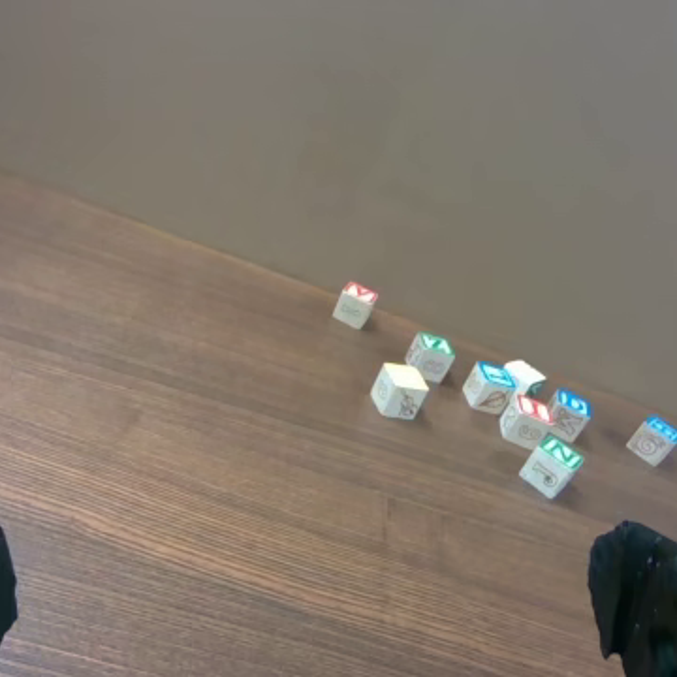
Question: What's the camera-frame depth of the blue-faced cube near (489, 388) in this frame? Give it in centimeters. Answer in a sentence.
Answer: From the viewpoint of this photo, the blue-faced cube near (489, 388) is 51.5 cm away.

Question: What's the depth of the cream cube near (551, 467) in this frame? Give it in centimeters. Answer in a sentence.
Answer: From the viewpoint of this photo, the cream cube near (551, 467) is 44.4 cm away.

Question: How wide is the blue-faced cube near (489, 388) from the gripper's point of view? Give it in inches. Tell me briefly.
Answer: The blue-faced cube near (489, 388) measures 1.6 in across.

